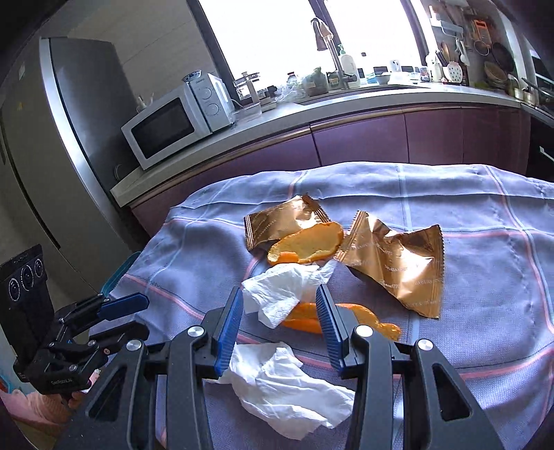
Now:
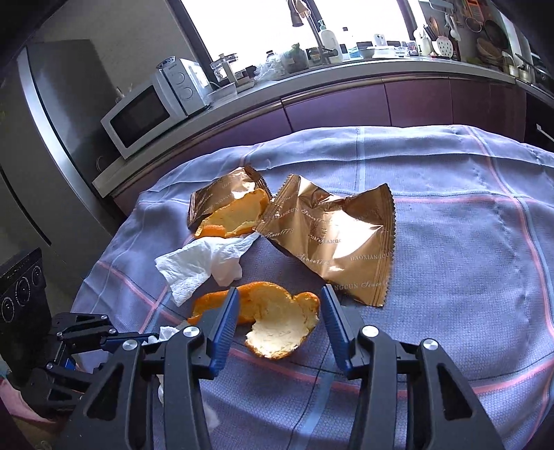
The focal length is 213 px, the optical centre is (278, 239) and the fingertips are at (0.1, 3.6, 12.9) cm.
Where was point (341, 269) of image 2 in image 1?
[410, 291]
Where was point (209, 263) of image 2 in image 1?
[299, 289]
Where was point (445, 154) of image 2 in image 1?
[471, 194]
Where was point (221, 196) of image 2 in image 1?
[285, 223]
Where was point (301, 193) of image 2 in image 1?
[373, 229]
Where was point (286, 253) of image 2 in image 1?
[365, 279]
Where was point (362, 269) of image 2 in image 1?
[423, 291]
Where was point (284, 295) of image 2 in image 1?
[370, 315]
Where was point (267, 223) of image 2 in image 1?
[345, 254]
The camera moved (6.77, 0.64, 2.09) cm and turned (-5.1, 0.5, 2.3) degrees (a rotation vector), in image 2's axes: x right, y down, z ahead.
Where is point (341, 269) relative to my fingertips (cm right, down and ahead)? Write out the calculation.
Same point in image 1: (410, 291)
Lens distortion: too large to triangulate
Estimated depth ≈ 13.0 cm
Right of the camera ≈ 4.0 cm
Down from the camera ≈ 1.9 cm
From the fingertips = (right, down, depth) - fingertips = (4.0, 1.9, 13.0) - (0.1, 3.6, 12.9) = (3.9, -1.7, 0.1) cm
Between the fingers? maybe
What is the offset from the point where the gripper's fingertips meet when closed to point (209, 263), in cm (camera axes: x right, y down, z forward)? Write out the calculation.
Same point in image 1: (299, 289)
Lens distortion: small
With the camera's turn undone = (299, 289) rotated by (5.1, -0.5, -2.3) degrees = (298, 269)
Shift in x = 298 - 209 = 89 px
Pixels from centre = 298 - 278 = 20 px
Depth = (focal length · move right - pixels from centre · move ahead) / shift = (213 · 6.77 - 20 · 2.09) / 89 = (1442.01 - 41.8) / 89 = 1400.21 / 89 = 15.7 cm
Right of the camera ≈ -5.3 cm
Down from the camera ≈ 1.9 cm
From the fingertips = (right, down, depth) - fingertips = (-5.3, 1.9, 15.7) - (0.1, 3.6, 12.9) = (-5.4, -1.7, 2.8) cm
Between the fingers? no
